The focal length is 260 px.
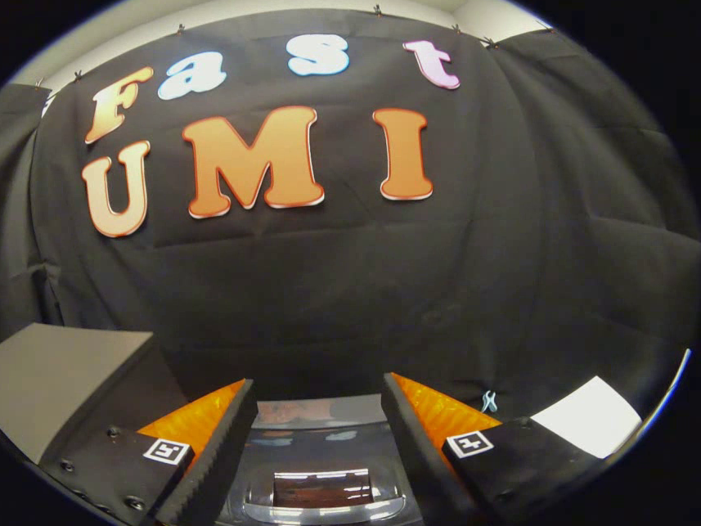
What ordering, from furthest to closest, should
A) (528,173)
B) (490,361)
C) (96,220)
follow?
(490,361), (528,173), (96,220)

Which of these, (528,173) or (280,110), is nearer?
(280,110)

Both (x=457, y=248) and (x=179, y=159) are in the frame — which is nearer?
(x=179, y=159)

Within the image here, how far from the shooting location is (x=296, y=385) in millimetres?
820

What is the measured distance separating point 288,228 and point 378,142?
1.260 ft

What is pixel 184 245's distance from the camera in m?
0.652

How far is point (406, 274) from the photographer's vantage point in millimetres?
788

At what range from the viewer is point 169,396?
11.47 inches

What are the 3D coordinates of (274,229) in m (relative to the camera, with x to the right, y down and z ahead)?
(-0.205, -0.106, 0.690)

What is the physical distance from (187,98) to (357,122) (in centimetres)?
54.0

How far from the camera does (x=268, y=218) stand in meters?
0.680

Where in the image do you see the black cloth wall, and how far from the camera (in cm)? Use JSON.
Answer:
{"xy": [359, 298], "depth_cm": 77.9}

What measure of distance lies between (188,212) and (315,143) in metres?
0.420

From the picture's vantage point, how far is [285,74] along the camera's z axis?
1.888 feet

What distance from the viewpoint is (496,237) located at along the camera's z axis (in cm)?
81.4

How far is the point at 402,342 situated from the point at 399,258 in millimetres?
329

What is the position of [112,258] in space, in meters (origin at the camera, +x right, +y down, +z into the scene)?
(-0.784, -0.027, 0.607)

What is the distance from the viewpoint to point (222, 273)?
692 mm

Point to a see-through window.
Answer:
[321, 488]
